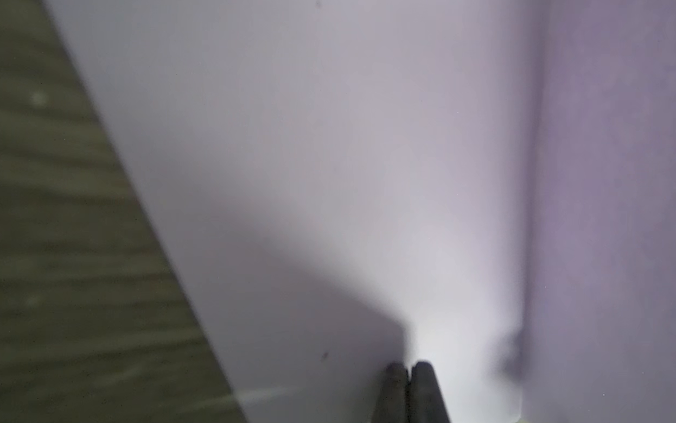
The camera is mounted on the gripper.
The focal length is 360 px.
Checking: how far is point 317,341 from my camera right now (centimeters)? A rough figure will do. 8cm
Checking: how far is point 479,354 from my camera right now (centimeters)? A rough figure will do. 11cm
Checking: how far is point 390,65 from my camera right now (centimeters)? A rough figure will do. 7cm
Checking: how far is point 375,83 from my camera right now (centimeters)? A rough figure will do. 7cm
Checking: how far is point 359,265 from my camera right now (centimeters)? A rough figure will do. 8cm
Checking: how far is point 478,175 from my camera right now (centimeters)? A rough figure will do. 8cm
